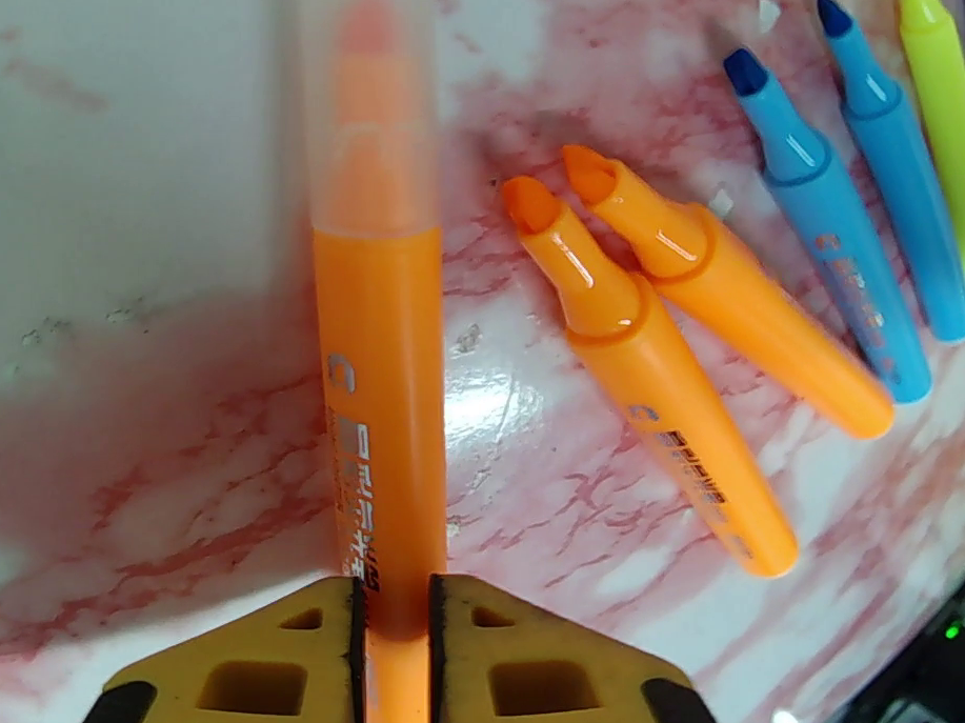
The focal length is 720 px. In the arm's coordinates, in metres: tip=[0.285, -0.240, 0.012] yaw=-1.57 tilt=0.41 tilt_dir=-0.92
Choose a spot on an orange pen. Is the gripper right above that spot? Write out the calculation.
Orange pen: pixel (624, 335)
Where the gripper would land: (356, 583)
Gap right in the image ≈ 0.038 m
Gap up in the image ≈ 0.034 m
Image right, in the arm's axes = (cos(yaw), sin(yaw)) = (cos(-1.57), sin(-1.57)) = (0.001, -1.000)
Image up, in the arm's axes = (-sin(yaw), cos(yaw)) = (1.000, 0.001)
Move = gap right × image right + gap up × image up = 0.038 × (0.001, -1.000) + 0.034 × (1.000, 0.001) = (0.034, -0.038) m
Goal = tip + move = (0.285, -0.240) + (0.034, -0.038) = (0.319, -0.278) m
Distance to move = √(0.034² + (-0.038)²) = 0.051 m
Lined up (within 0.02 m)? 0.051 ≥ 0.02, so no
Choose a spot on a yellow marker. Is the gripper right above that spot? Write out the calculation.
Yellow marker: pixel (928, 32)
Where the gripper would land: (356, 583)
Gap right in the image ≈ 0.131 m
Gap up in the image ≈ 0.089 m
Image right, in the arm's axes = (cos(yaw), sin(yaw)) = (cos(-1.57), sin(-1.57)) = (0.001, -1.000)
Image up, in the arm's axes = (-sin(yaw), cos(yaw)) = (1.000, 0.001)
Move = gap right × image right + gap up × image up = 0.131 × (0.001, -1.000) + 0.089 × (1.000, 0.001) = (0.089, -0.131) m
Goal = tip + move = (0.285, -0.240) + (0.089, -0.131) = (0.374, -0.371) m
Distance to move = √(0.089² + (-0.131)²) = 0.158 m
Lined up (within 0.02 m)? 0.158 ≥ 0.02, so no
